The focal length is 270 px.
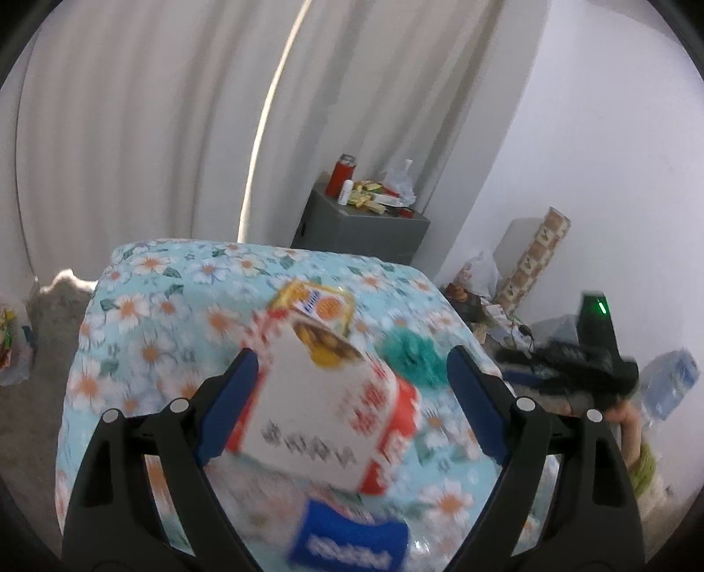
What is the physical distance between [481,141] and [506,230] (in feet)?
2.306

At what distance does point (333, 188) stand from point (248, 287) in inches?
33.13

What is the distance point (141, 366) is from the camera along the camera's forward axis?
209mm

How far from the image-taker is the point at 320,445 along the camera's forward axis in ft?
0.656

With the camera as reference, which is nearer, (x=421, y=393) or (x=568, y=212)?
(x=421, y=393)

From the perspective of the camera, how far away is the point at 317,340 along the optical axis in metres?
0.226

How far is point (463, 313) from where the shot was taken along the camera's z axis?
53.59 inches

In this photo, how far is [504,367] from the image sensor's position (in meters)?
0.316

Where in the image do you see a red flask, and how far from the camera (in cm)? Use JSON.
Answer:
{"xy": [339, 175], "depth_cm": 107.9}

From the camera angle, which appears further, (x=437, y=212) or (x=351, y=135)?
(x=437, y=212)

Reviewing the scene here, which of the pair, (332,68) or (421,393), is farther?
(332,68)

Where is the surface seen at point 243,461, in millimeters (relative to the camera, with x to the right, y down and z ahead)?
(-99, 162, 186)

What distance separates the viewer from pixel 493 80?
1004 millimetres

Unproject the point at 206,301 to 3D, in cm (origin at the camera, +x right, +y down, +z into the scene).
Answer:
(-19.8, 2.8, 32.2)

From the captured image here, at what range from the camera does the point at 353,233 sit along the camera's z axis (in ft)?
3.522

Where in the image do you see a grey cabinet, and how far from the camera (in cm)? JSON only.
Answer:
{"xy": [365, 229], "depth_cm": 109.3}

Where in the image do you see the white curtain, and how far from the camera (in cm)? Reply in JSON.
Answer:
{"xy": [154, 115], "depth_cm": 60.2}

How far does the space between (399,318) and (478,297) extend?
3.927ft

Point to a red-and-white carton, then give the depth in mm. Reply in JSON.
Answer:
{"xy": [326, 423], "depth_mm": 207}

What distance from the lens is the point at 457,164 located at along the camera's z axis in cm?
130.1

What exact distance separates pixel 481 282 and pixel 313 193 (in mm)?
1112
